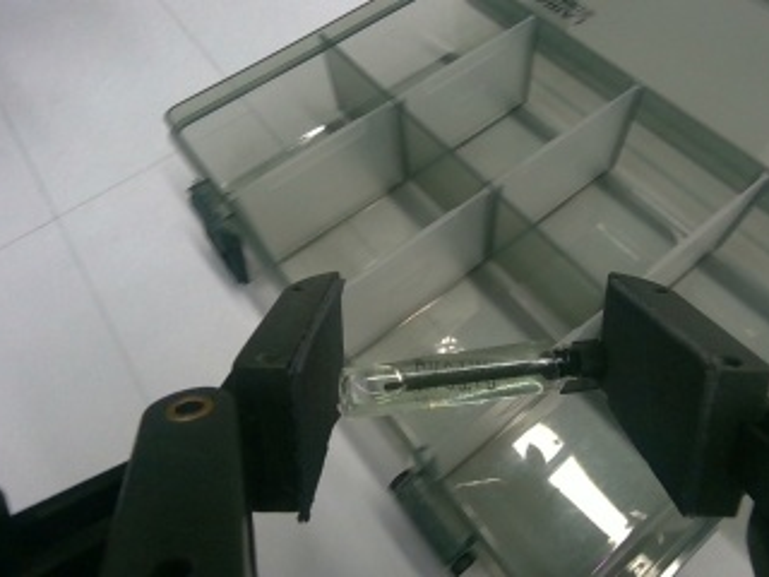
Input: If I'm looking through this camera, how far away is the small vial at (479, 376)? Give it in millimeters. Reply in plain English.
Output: Relative to the camera, the small vial at (479, 376) sits at a depth of 87 mm.
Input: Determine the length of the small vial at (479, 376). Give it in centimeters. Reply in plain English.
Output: Measured along its longest side, the small vial at (479, 376) is about 3.8 cm.
